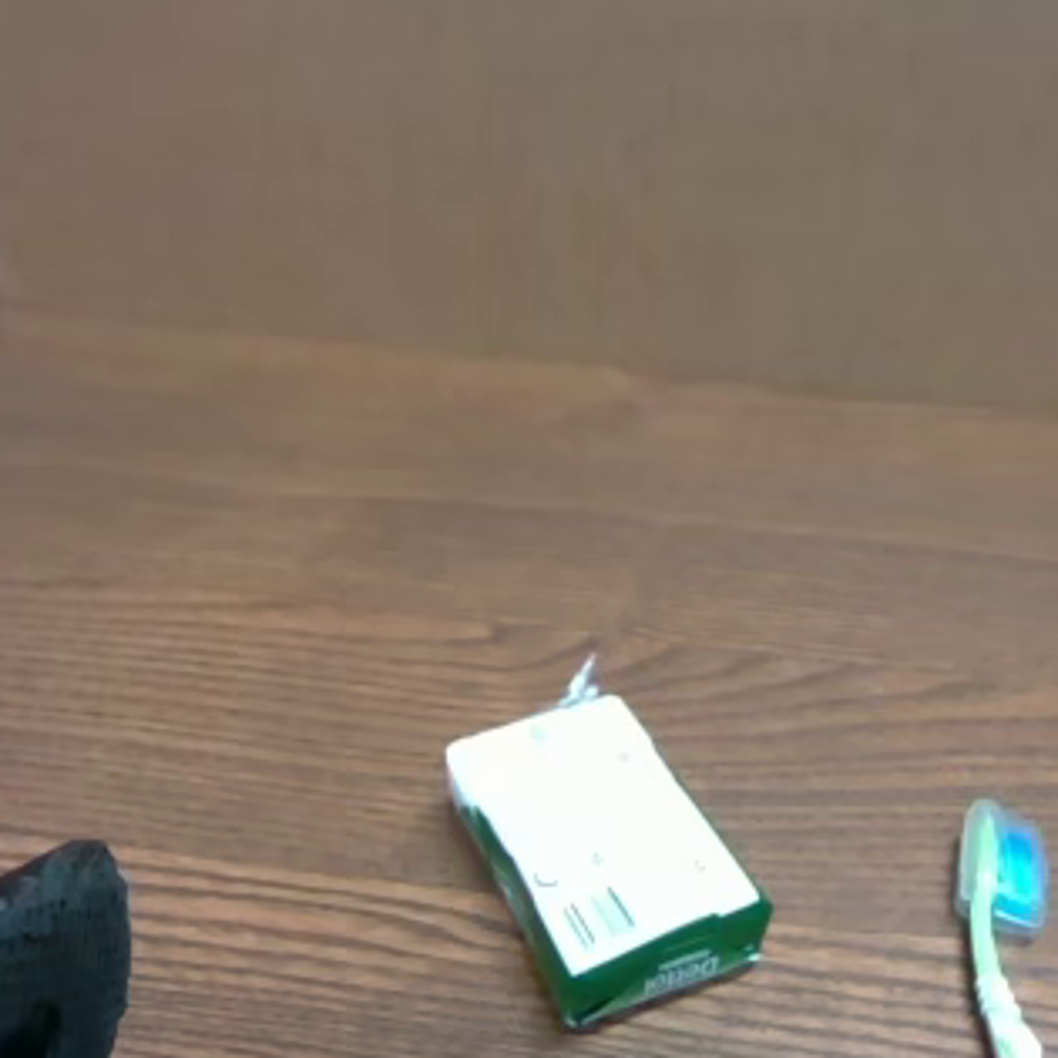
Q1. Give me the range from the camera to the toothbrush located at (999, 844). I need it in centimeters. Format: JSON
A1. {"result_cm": 31.2}

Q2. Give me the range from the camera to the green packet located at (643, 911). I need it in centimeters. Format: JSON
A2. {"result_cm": 26.7}

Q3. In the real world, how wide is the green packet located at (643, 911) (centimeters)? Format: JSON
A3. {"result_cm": 5.4}

